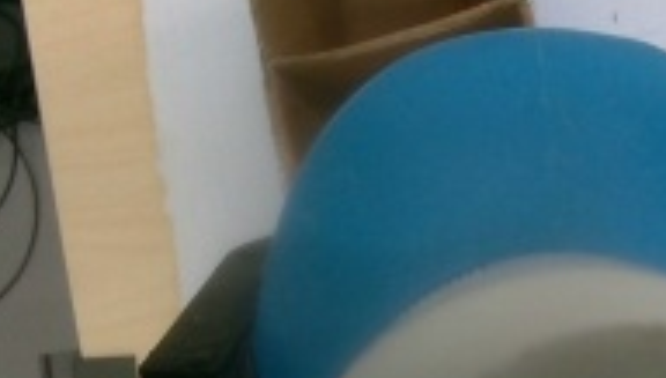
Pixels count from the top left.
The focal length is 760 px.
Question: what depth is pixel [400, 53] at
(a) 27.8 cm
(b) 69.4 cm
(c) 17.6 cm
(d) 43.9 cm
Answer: a

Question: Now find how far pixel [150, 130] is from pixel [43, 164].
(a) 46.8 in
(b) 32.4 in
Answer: b

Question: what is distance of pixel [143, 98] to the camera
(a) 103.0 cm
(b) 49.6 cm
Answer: b

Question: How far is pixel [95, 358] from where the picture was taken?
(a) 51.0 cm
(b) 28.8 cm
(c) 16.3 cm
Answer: a

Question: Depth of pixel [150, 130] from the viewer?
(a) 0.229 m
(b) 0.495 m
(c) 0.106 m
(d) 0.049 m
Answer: b

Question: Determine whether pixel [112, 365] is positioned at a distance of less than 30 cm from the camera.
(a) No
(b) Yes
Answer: a

